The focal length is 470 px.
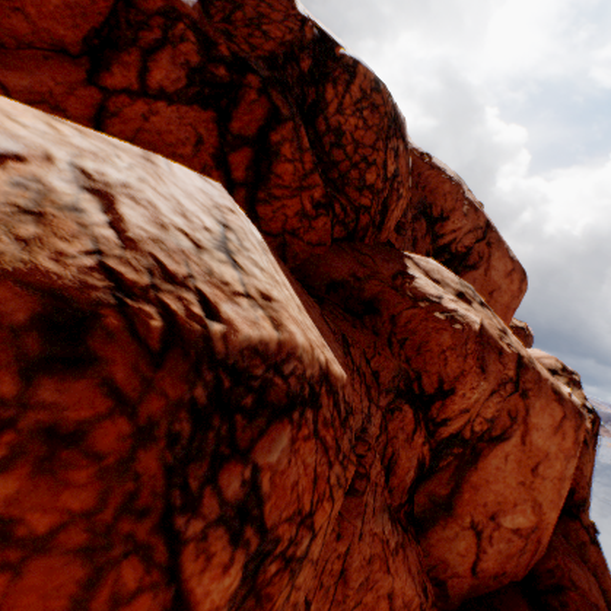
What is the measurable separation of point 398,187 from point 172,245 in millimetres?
15055

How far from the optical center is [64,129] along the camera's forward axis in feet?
20.1

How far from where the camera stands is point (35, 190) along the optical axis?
4.70 m

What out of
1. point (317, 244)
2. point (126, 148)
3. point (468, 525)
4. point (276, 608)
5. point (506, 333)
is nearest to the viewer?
point (276, 608)

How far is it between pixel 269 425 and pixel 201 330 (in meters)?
1.47

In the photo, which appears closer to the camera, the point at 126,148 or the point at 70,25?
the point at 126,148

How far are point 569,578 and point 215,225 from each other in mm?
24069

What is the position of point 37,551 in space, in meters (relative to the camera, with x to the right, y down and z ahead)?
(-1.89, 1.78, 3.53)

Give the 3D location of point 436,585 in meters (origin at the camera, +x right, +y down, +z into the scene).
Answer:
(5.37, 11.40, 17.81)

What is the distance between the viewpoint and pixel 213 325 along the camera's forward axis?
4777mm

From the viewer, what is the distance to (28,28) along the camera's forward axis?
456 inches

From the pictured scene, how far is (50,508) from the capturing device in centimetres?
357

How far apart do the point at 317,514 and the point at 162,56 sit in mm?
11284

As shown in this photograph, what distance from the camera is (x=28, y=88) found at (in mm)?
11149

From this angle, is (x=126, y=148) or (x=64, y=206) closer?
(x=64, y=206)

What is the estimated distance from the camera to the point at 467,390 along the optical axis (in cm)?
1491

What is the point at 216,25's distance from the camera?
13532 mm

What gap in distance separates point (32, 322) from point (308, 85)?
542 inches

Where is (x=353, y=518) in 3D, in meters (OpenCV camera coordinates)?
(1.16, 4.98, 10.56)

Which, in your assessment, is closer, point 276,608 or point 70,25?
point 276,608

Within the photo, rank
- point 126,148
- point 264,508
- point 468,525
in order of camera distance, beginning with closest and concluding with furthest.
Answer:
point 264,508
point 126,148
point 468,525

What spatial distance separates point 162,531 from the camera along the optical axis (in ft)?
13.3

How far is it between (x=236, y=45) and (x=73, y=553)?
13.2 m
